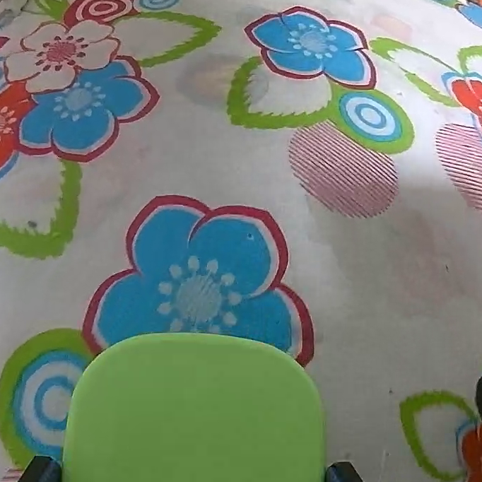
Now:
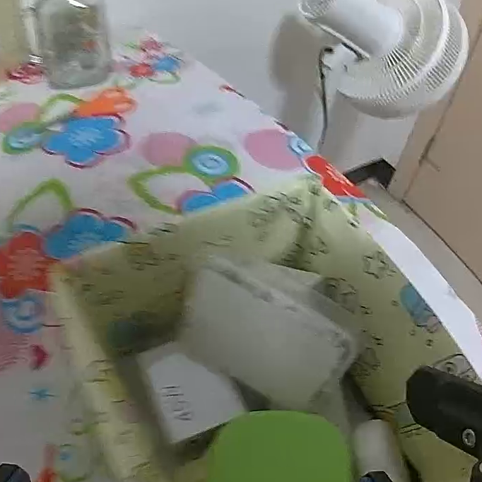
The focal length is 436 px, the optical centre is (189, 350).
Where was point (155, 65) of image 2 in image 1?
out of view
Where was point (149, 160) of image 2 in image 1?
out of view
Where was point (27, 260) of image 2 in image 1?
out of view
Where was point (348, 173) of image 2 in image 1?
out of view
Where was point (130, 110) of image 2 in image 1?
out of view
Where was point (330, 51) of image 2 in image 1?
out of view
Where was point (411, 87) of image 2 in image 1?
out of view
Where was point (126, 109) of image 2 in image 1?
out of view
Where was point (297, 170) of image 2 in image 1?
out of view
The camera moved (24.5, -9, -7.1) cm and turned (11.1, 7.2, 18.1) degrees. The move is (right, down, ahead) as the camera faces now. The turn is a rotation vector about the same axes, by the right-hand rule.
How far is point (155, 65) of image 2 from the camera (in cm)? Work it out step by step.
Same point in image 1: out of view, so can't triangulate
Depth by eye ≈ 44.2 cm
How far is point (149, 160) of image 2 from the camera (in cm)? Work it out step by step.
Same point in image 1: out of view, so can't triangulate
Depth by eye ≈ 36.1 cm
